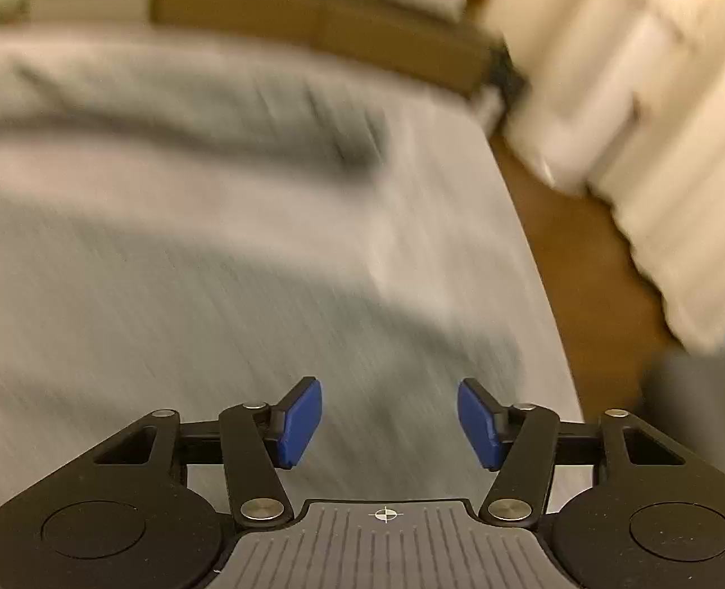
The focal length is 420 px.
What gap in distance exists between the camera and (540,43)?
1.329 meters

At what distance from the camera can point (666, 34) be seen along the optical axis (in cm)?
85.3

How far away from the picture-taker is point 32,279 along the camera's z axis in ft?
0.921

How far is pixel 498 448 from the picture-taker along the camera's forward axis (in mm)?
86

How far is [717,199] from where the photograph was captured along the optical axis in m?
0.921

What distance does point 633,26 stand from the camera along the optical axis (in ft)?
2.970

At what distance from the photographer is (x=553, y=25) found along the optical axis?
1.256 metres

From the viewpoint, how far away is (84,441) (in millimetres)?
224

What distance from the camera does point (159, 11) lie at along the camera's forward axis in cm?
99.2
